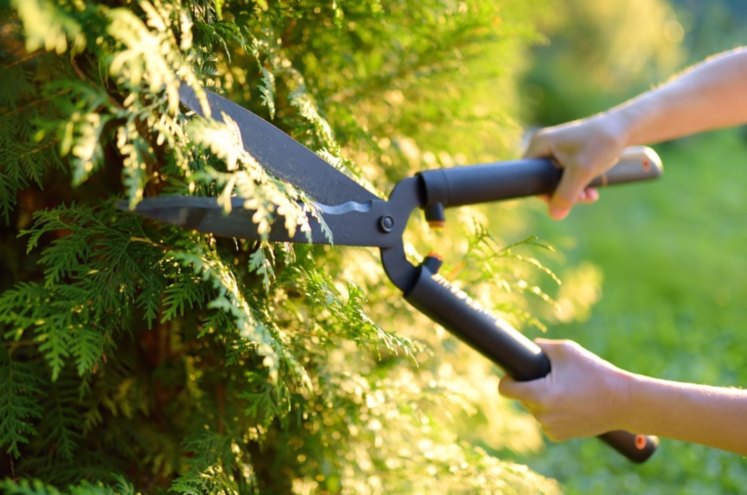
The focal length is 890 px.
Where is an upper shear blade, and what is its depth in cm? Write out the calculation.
Location: (282, 153)
Edge pixels: (180, 86), (367, 201)
Apparent size = sqrt((367 - 180)^2 + (201 - 86)^2) = 220 px
Actual size: about 19.4 cm
Distance from the camera = focal length * actual size / apparent size = 890 * 19.4 / 220 = 78.5 cm
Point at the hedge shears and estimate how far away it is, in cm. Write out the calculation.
Location: (391, 222)
Edge pixels: (182, 102), (657, 439)
Apparent size = sqrt((657 - 182)^2 + (439 - 102)^2) = 582 px
Actual size: about 56.9 cm
Distance from the camera = focal length * actual size / apparent size = 890 * 56.9 / 582 = 87.0 cm
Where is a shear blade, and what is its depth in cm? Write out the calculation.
Location: (245, 227)
Edge pixels: (119, 205), (395, 236)
Apparent size = sqrt((395 - 119)^2 + (236 - 205)^2) = 278 px
Actual size: about 23.1 cm
Distance from the camera = focal length * actual size / apparent size = 890 * 23.1 / 278 = 74.0 cm
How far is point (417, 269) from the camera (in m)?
0.881
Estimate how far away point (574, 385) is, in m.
0.898
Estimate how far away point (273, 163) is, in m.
0.776
